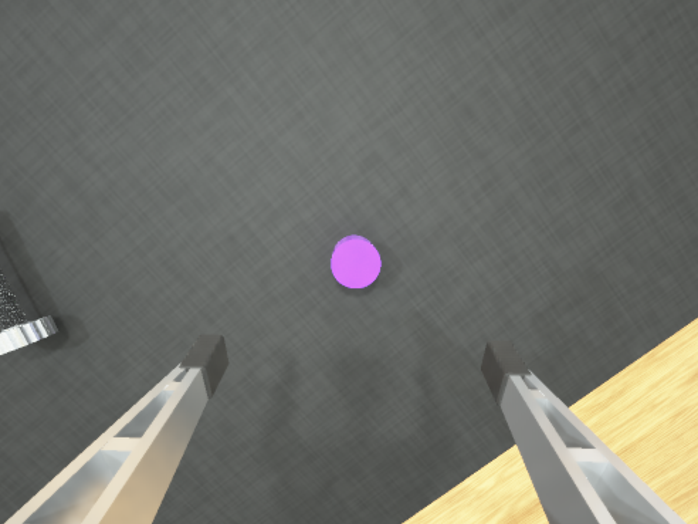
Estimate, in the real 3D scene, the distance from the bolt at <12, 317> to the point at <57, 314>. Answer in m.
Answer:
0.026 m
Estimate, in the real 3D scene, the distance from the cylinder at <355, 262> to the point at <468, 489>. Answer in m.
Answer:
1.210 m
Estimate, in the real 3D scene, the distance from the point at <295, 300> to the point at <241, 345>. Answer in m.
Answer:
0.057 m
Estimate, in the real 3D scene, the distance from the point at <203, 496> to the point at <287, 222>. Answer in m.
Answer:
0.246 m
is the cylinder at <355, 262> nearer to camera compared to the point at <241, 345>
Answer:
yep
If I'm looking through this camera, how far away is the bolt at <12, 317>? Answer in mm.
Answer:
233 mm
